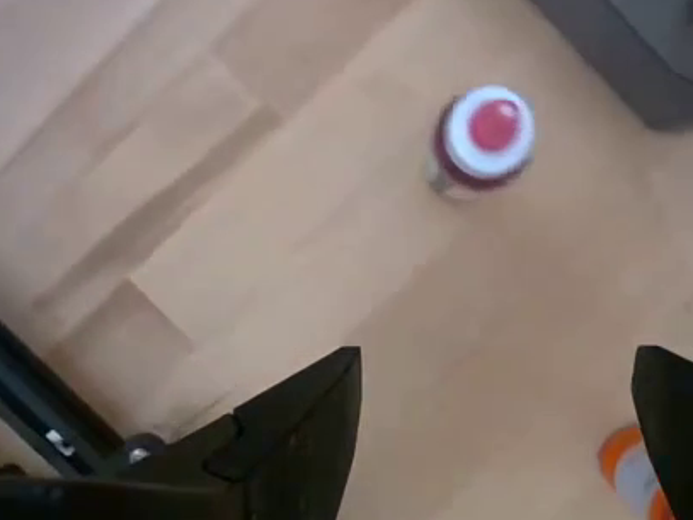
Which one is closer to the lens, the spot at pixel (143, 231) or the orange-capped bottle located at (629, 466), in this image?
orange-capped bottle located at (629, 466)
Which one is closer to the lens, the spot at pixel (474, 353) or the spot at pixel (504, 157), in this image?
spot at pixel (504, 157)
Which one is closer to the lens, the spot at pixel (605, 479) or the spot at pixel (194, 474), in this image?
spot at pixel (194, 474)
